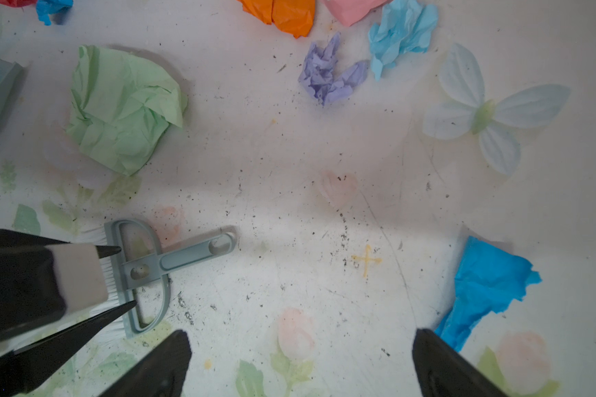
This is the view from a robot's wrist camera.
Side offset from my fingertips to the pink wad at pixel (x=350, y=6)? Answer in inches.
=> Right: 2.0 inches.
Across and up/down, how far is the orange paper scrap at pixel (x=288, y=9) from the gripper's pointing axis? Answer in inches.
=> Left: 0.3 inches, up: 5.8 inches.
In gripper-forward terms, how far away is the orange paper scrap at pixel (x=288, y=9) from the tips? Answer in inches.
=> 8.1 inches.
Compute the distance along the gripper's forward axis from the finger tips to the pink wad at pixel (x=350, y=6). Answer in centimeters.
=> 21.5 centimeters.
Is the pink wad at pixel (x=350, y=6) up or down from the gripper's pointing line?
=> Up.
